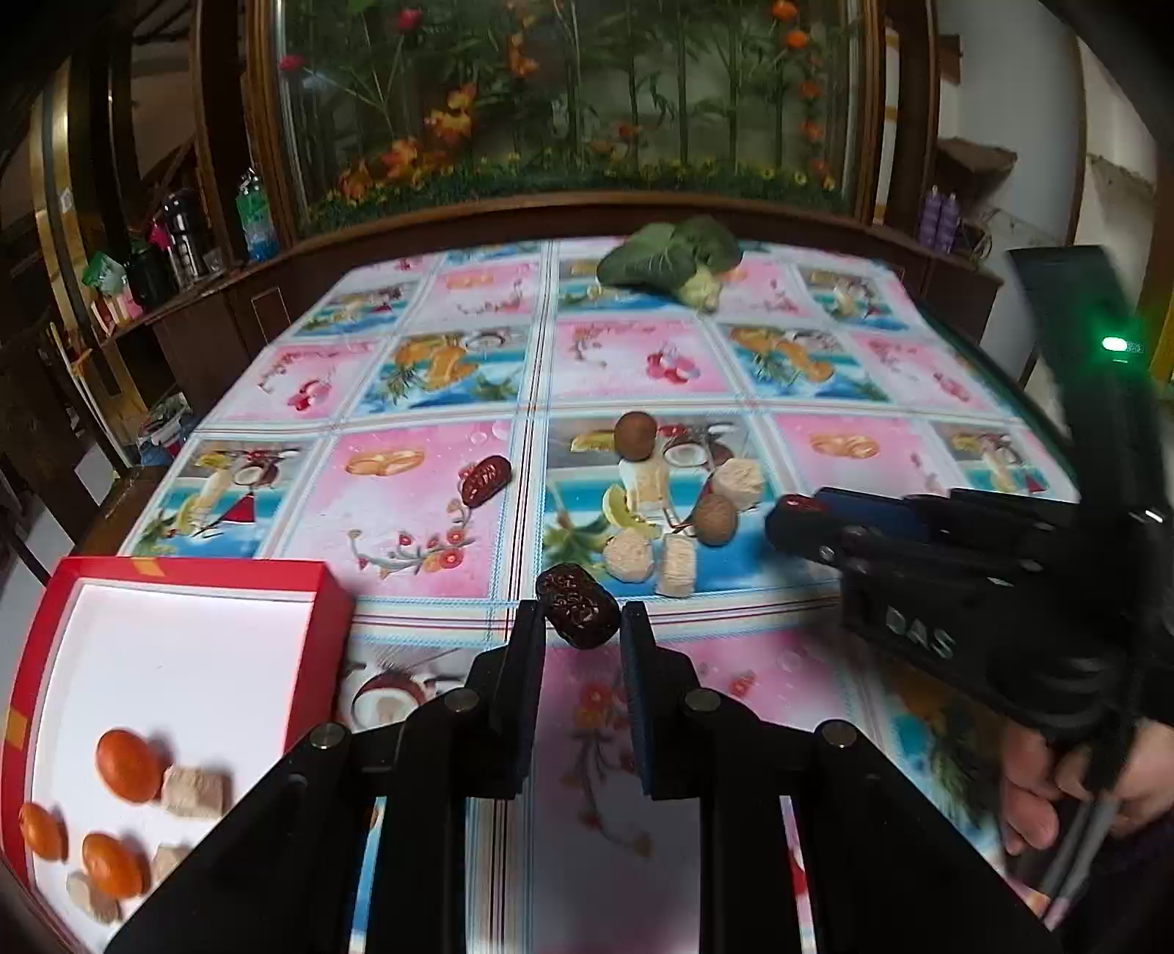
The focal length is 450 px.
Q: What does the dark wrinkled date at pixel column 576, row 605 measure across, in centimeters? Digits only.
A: 1.8
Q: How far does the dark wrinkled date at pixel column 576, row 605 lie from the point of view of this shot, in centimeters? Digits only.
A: 12.0
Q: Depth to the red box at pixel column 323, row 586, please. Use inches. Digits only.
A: 6.2
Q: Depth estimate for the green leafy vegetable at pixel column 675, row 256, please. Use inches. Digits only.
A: 14.8
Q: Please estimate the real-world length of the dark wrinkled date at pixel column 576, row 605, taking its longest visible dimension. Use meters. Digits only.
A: 0.026
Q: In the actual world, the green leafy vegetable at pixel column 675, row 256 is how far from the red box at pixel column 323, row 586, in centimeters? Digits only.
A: 39.1
